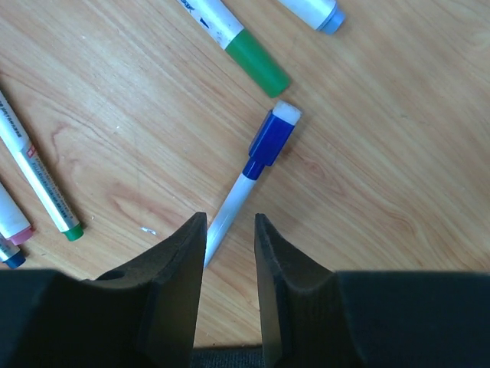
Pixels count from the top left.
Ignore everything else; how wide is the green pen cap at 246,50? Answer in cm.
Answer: 1.2 centimetres
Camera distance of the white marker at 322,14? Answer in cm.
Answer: 11.9 centimetres
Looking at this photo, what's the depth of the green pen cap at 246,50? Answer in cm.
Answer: 12.6 centimetres
